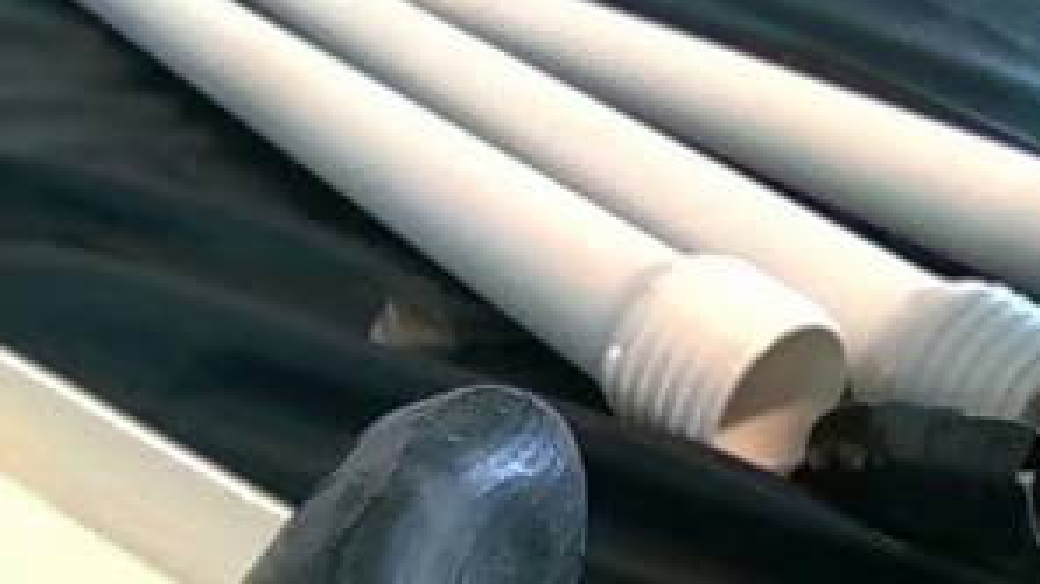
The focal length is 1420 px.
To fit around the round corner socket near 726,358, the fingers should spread 5.8 centimeters.
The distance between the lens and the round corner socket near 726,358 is 33.3 centimeters.
